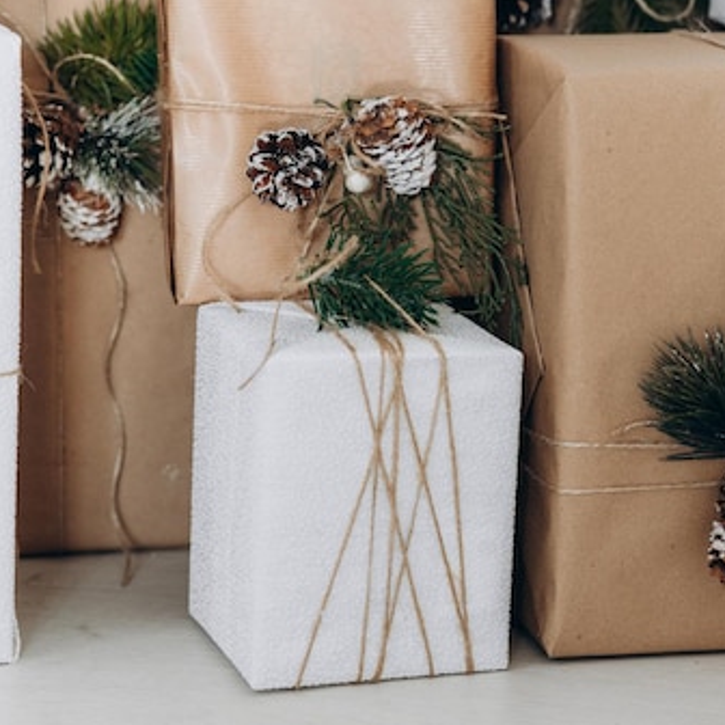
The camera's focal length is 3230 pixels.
The z-distance from the camera to the evergreen sprig at pixel [106, 52] is five feet.
The distance between the lens and the white textured gift box at pixel [350, 499] is four feet.
The range from the camera to the kraft paper gift box at pixel [305, 42] is five feet.
Pixel [631, 583] has a depth from the camera of five feet.
From the look of it, pixel [335, 318] is four feet from the camera.
The camera sees pixel [361, 385] at a depth of four feet.
From where the picture was taken, pixel [283, 363] is about four feet away.
